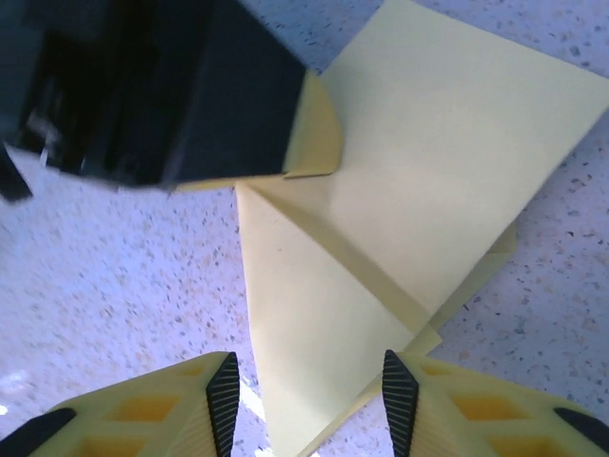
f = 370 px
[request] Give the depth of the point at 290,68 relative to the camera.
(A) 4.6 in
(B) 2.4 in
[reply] (A) 4.6 in
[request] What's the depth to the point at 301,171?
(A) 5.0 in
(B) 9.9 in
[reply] (A) 5.0 in
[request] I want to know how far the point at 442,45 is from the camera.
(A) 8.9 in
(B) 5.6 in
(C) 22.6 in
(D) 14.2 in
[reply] (B) 5.6 in
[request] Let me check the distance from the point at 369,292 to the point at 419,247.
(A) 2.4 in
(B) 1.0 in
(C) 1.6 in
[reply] (B) 1.0 in
